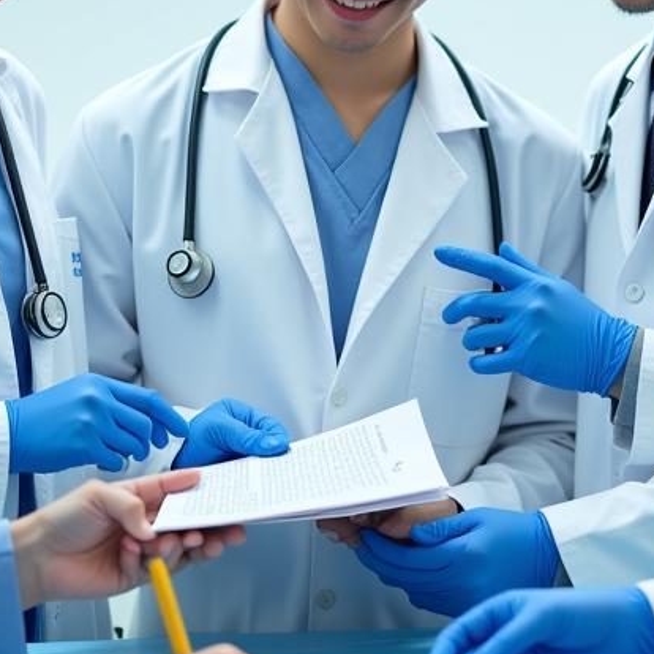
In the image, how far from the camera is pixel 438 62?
6.49 ft

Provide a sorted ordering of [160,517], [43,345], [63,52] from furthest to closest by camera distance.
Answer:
1. [63,52]
2. [43,345]
3. [160,517]

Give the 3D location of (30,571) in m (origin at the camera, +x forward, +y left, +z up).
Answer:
(1.39, 0.27, -0.22)

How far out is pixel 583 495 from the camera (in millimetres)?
1893

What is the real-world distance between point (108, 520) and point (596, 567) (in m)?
0.53

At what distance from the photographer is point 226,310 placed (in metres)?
1.84

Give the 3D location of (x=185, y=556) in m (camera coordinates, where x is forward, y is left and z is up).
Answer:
(1.48, 0.14, -0.22)

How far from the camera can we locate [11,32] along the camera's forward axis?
4.15 metres

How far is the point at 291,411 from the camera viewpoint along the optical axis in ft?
5.97

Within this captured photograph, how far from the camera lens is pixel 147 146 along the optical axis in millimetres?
1916

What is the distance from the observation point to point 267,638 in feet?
5.34

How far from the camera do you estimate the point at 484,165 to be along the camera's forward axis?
1.92 meters

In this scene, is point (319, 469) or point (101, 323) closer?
point (319, 469)

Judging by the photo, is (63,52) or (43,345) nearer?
(43,345)

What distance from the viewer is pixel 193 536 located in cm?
144

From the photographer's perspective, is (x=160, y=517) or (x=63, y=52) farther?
(x=63, y=52)

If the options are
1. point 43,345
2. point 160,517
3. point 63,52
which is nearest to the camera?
point 160,517

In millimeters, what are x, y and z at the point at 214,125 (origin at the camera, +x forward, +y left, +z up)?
(1906, 146, 260)

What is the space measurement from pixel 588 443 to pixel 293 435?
1.23 ft

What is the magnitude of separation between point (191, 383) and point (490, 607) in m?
0.70

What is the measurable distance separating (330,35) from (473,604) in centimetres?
73

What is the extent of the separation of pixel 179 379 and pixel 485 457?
403 mm

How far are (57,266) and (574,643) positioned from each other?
2.82 ft
